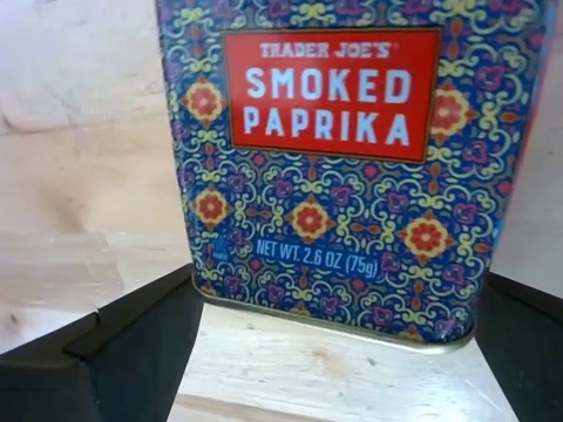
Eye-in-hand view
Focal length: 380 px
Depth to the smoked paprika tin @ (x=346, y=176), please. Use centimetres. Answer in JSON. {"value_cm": 7.3}
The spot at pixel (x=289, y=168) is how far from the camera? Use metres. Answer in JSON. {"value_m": 0.076}
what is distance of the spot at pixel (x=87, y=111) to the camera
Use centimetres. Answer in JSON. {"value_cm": 14.2}
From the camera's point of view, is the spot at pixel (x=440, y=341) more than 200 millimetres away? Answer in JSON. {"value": false}
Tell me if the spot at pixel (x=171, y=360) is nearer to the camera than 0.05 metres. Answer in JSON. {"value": false}
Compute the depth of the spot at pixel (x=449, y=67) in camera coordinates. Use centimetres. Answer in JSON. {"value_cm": 6.0}
